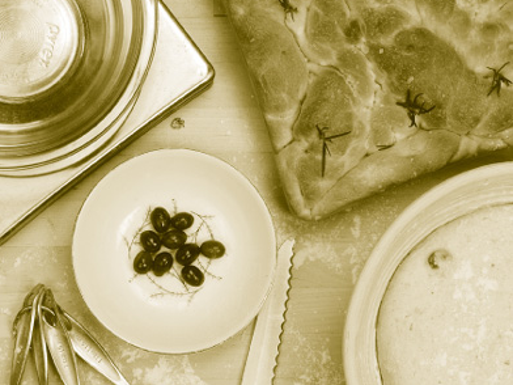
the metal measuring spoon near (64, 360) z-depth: 76.9 centimetres
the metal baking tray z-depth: 75.3 centimetres
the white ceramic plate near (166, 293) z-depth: 77.5 centimetres
